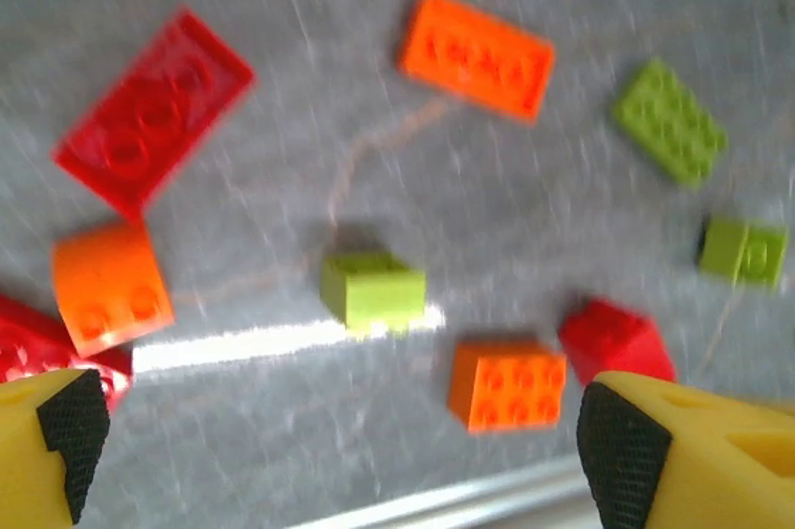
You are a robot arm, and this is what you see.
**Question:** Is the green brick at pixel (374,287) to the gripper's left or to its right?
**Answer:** right

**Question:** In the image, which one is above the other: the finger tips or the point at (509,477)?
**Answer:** the finger tips

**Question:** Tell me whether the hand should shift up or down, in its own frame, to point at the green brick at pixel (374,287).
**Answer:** down

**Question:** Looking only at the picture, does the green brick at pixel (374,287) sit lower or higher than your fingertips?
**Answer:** higher

